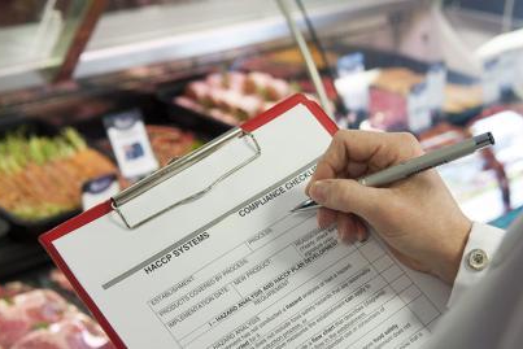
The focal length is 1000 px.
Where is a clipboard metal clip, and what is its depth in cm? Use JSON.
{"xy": [178, 169], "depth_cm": 71.4}
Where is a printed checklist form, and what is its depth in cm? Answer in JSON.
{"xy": [244, 256], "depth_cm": 69.5}
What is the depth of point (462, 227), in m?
0.722
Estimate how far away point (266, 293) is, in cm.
68.7
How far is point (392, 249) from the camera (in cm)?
71.6
